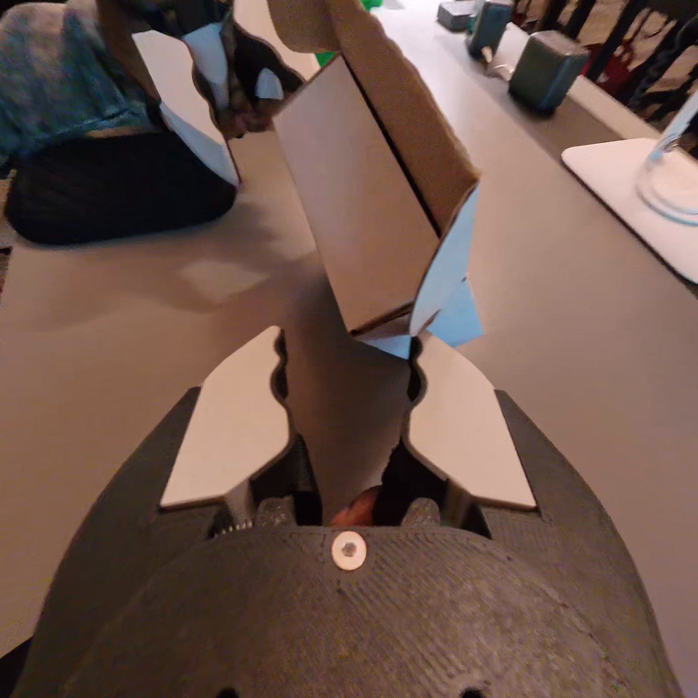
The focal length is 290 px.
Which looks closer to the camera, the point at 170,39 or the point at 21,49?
the point at 170,39

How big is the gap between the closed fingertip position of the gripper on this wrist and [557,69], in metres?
0.49

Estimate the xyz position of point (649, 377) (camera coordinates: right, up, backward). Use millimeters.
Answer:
(235, -22, -229)

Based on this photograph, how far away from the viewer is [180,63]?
17.2cm

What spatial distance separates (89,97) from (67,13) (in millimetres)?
51

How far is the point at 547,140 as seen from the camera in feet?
1.24

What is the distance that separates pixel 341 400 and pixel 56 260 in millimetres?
263

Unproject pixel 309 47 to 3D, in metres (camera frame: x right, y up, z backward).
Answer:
(-0.020, 0.156, -0.152)

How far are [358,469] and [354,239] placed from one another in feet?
0.45

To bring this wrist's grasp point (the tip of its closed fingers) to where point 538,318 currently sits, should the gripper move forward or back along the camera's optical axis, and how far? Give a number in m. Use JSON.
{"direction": "forward", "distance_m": 0.103}

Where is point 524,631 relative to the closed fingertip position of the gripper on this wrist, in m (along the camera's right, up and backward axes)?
(0.025, -0.048, 0.103)

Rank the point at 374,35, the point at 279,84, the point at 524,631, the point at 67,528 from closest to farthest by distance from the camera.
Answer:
1. the point at 524,631
2. the point at 374,35
3. the point at 67,528
4. the point at 279,84

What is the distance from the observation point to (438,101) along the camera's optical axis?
1.338 feet

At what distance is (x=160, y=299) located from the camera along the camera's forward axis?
0.23 meters

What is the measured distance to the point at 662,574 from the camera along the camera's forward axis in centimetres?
16.9

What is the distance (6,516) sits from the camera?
0.16m

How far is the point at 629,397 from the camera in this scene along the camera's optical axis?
22.0cm

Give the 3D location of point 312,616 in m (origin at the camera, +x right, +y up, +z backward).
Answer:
(-0.005, -0.039, -0.043)

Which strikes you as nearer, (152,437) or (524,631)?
(524,631)

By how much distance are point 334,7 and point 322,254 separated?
0.10 metres

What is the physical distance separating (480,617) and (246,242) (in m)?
0.28

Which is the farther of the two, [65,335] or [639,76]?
[639,76]

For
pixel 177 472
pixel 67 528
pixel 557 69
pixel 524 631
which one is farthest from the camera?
pixel 557 69

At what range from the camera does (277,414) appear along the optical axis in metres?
0.08

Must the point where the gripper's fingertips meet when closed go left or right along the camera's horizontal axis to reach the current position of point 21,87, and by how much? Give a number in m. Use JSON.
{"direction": "left", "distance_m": 0.274}

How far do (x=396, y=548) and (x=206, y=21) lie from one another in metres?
0.30

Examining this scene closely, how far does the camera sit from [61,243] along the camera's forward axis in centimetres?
24.7
